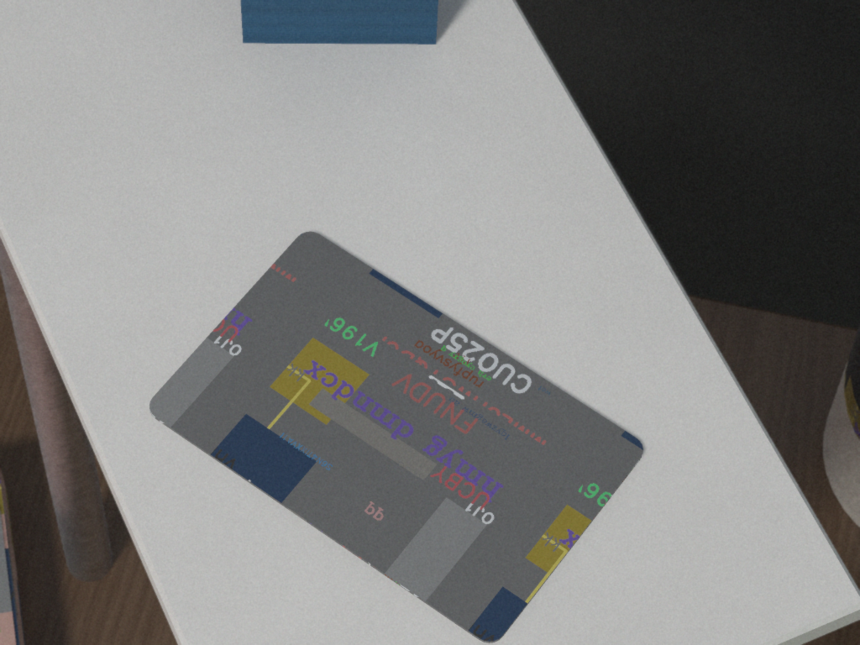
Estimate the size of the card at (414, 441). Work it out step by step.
Actual size ≈ 8.6 cm
Opposite edges: (228, 314), (571, 548)
Size in pixels = √((571 − 228)² + (548 − 314)²) = 415 px
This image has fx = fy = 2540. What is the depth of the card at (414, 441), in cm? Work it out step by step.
Depth = focal length × actual size / size in pixels = 2540 × 8.6 / 415 = 52.6 cm
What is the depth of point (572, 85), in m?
1.236
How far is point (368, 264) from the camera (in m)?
0.527
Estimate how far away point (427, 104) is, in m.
0.547
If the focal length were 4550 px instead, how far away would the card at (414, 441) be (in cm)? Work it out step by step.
Depth = focal length × actual size / size in pixels = 4550 × 8.6 / 415 = 94.3 cm
